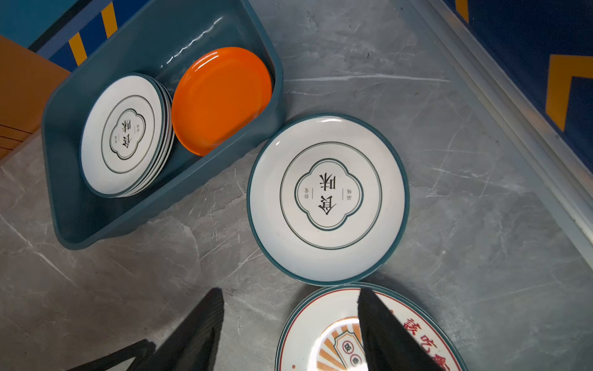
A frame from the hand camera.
Which way should I slide the picture under the crop box to centre the plastic bin at column 176, row 30, left or right?
=> Right
Sliding the camera sideways to centre the plastic bin at column 176, row 30, which way should it move, right or left?
=> Left
